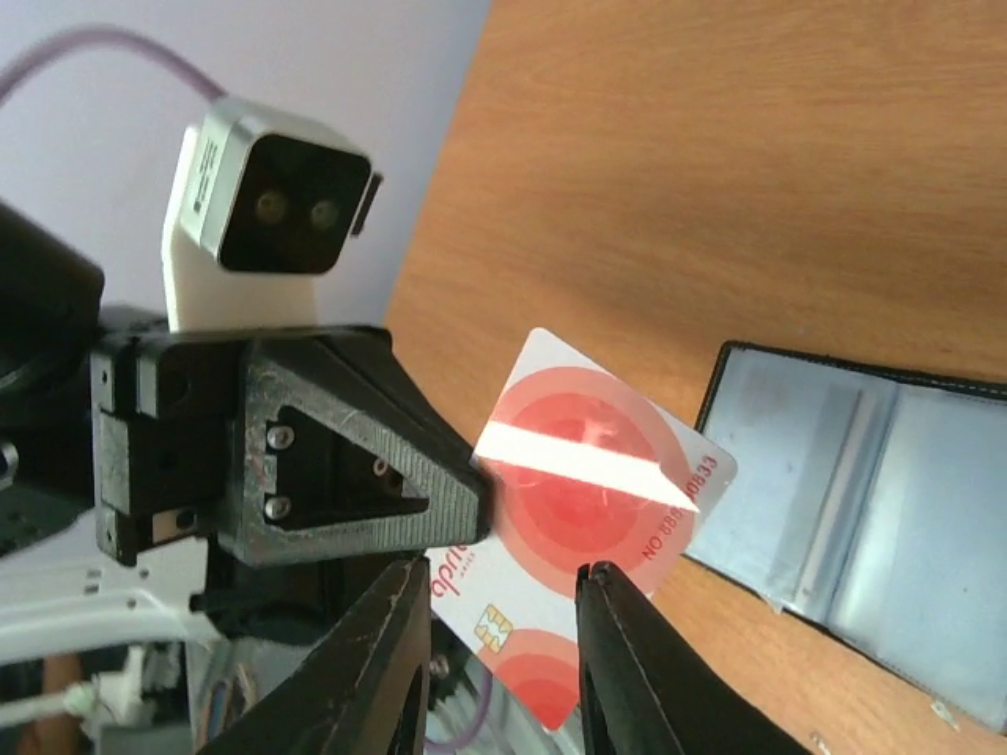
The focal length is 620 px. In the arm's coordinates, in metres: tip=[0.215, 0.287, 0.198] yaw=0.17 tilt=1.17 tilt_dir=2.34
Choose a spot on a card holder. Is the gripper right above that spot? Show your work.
Card holder: at (861, 515)
Where the gripper would land: (952, 618)
Error right in the image ≈ -0.022 m
Error up in the image ≈ 0.036 m
Image right, in the arm's axes = (cos(yaw), sin(yaw)) = (cos(0.17), sin(0.17)) = (0.986, 0.169)
Image up, in the arm's axes = (-sin(yaw), cos(yaw)) = (-0.169, 0.986)
Move = error right * image right + error up * image up = -0.022 * (0.986, 0.169) + 0.036 * (-0.169, 0.986) = (-0.028, 0.032) m
Goal = tip + move = (0.215, 0.287) + (-0.028, 0.032) = (0.187, 0.319) m
Length of the move = sqrt((-0.028)^2 + 0.032^2) = 0.043 m
Lined up (within 0.02 m)? 0.043 >= 0.02, so no
